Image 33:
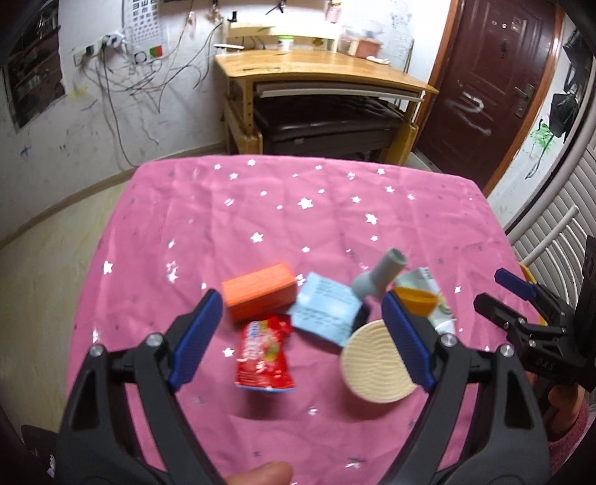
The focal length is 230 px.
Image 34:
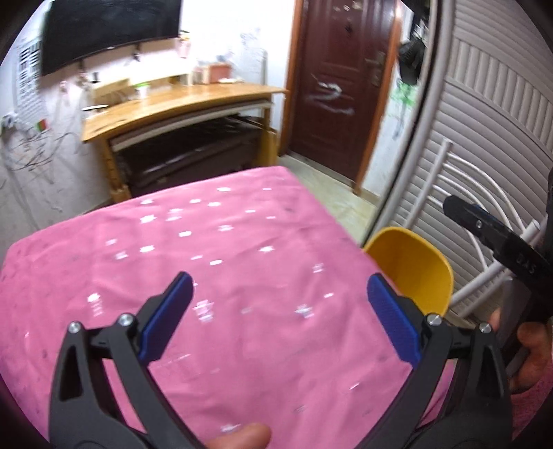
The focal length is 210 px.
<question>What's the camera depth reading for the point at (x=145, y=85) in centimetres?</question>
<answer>91.0 cm</answer>
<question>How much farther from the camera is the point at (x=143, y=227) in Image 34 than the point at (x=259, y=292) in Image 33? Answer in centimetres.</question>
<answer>6.7 cm</answer>
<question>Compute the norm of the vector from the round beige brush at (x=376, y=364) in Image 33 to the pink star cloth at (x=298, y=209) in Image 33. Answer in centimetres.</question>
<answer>17.2 cm</answer>
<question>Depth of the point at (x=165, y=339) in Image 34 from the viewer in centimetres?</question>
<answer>7.0 cm</answer>
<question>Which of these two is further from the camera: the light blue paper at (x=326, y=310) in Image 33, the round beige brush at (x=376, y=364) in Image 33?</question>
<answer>The light blue paper</answer>
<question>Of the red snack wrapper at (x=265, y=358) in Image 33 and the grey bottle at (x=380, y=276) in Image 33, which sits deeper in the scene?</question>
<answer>The grey bottle</answer>
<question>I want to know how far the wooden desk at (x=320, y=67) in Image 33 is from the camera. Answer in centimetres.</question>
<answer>76.7 cm</answer>
